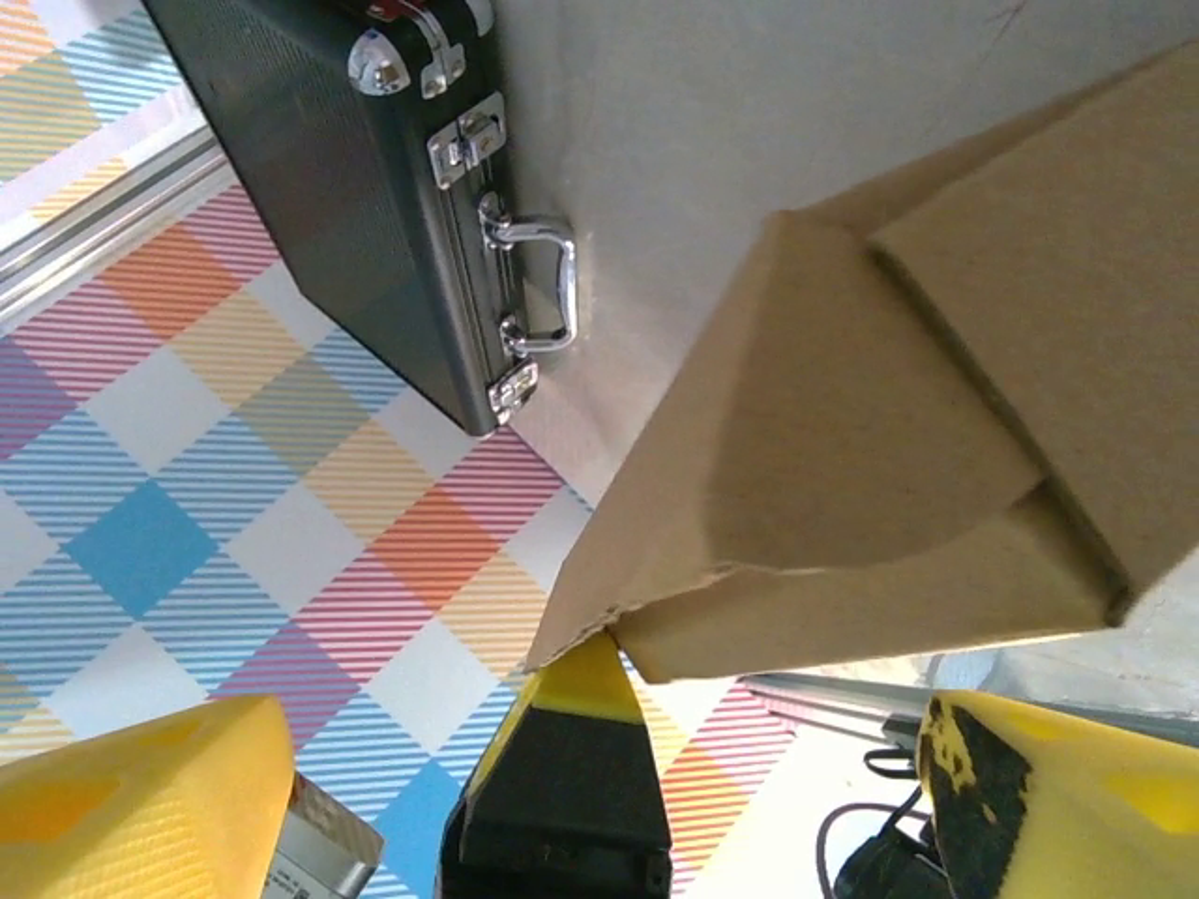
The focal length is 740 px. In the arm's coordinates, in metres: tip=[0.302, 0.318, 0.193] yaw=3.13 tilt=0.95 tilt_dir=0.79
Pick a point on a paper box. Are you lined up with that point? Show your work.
Paper box: pixel (900, 412)
Spot straight below the gripper: (1195, 63)
Gap right in the picture: about 0.004 m
Gap up in the picture: about 0.025 m, ignoring height (the point only appears below the landing spot because of the viewpoint)
Picture right, in the arm's axes = (cos(yaw), sin(yaw)) = (cos(3.13), sin(3.13)) = (-1.000, 0.012)
Picture up, in the arm's axes = (-sin(yaw), cos(yaw)) = (-0.012, -1.000)
Move = gap right * picture right + gap up * picture up = 0.004 * (-1.000, 0.012) + 0.025 * (-0.012, -1.000) = (-0.004, -0.025) m
New position = tip + move = (0.302, 0.318) + (-0.004, -0.025) = (0.298, 0.293) m
Distance to move = sqrt((-0.004)^2 + (-0.025)^2) = 0.025 m
Lined up (within 0.02 m)? 0.025 >= 0.02, so no
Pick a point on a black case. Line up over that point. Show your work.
Black case: pixel (338, 206)
Spot straight below the gripper: (1195, 63)
Gap right in the picture: about -0.283 m
Gap up in the picture: about -0.168 m
Picture right, in the arm's axes = (cos(yaw), sin(yaw)) = (cos(3.13), sin(3.13)) = (-1.000, 0.012)
Picture up, in the arm's axes = (-sin(yaw), cos(yaw)) = (-0.012, -1.000)
Move = gap right * picture right + gap up * picture up = -0.283 * (-1.000, 0.012) + (-0.168) * (-0.012, -1.000) = (0.285, 0.165) m
New position = tip + move = (0.302, 0.318) + (0.285, 0.165) = (0.587, 0.483) m
Distance to move = sqrt(0.285^2 + 0.165^2) = 0.329 m
Lined up before the move (within 0.02 m)? 0.329 >= 0.02, so no
